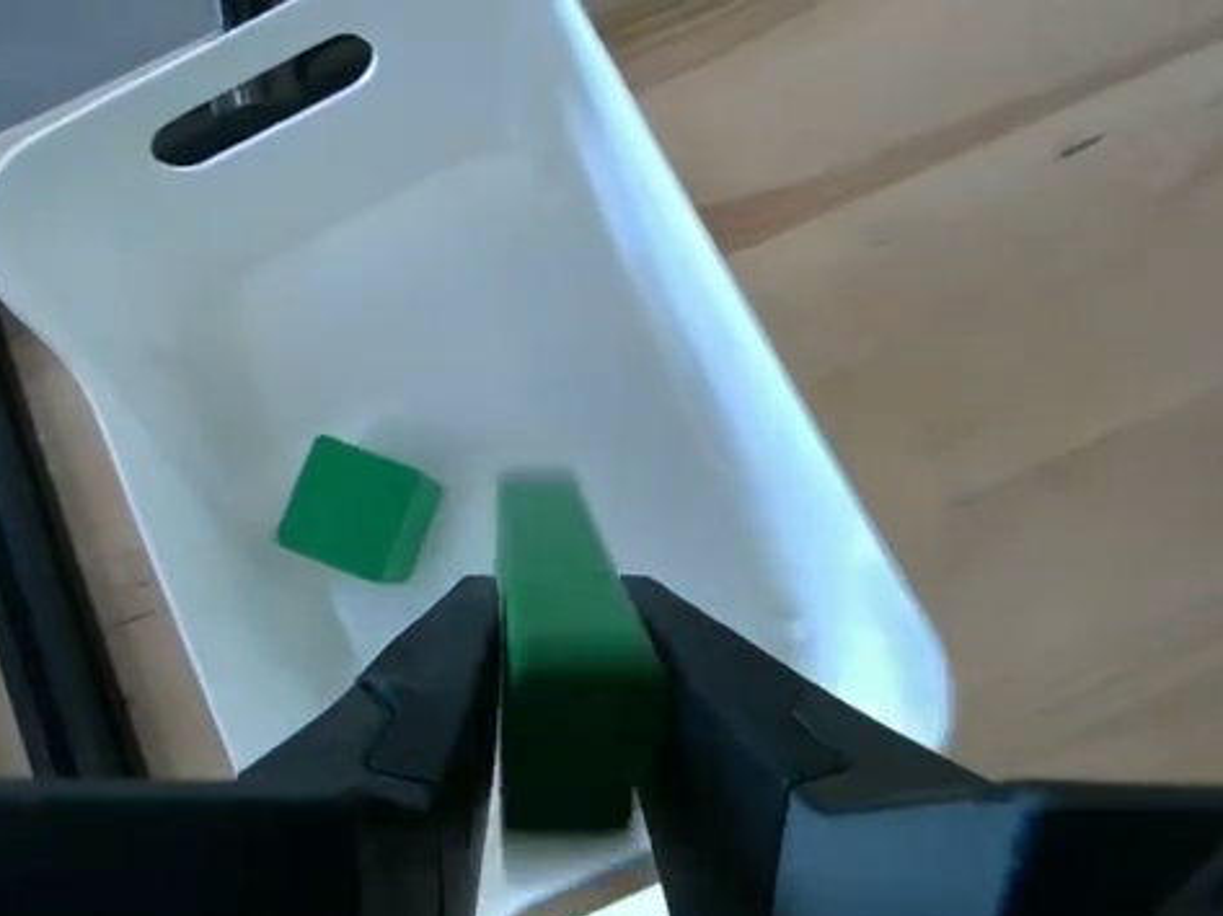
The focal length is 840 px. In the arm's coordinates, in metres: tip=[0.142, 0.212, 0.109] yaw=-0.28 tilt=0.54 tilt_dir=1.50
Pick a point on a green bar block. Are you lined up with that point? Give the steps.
Green bar block: at (564, 609)
Spot straight below the gripper: (568, 619)
Offset right in the picture ≈ 0.001 m
Offset up in the picture ≈ 0.001 m
Picture right, in the arm's axes = (cos(yaw), sin(yaw)) = (cos(-0.28), sin(-0.28)) = (0.961, -0.276)
Picture up, in the arm's axes = (-sin(yaw), cos(yaw)) = (0.276, 0.961)
Move = offset right × picture right + offset up × picture up = 0.001 × (0.961, -0.276) + 0.001 × (0.276, 0.961) = (0.001, 0.001) m
New position = tip + move = (0.142, 0.212) + (0.001, 0.001) = (0.143, 0.213) m
Distance to move = √(0.001² + 0.001²) = 0.001 m
Lined up (within 0.02 m)? 0.001 < 0.02, so yes
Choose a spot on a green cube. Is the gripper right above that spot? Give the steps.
Green cube: at (360, 505)
Spot straight below the gripper: (568, 619)
Offset right in the picture ≈ -0.056 m
Offset up in the picture ≈ 0.030 m
Picture right, in the arm's axes = (cos(yaw), sin(yaw)) = (cos(-0.28), sin(-0.28)) = (0.961, -0.276)
Picture up, in the arm's axes = (-sin(yaw), cos(yaw)) = (0.276, 0.961)
Move = offset right × picture right + offset up × picture up = -0.056 × (0.961, -0.276) + 0.030 × (0.276, 0.961) = (-0.046, 0.044) m
New position = tip + move = (0.142, 0.212) + (-0.046, 0.044) = (0.096, 0.256) m
Distance to move = √((-0.046)² + 0.044²) = 0.064 m
Lined up (within 0.02 m)? 0.064 ≥ 0.02, so no
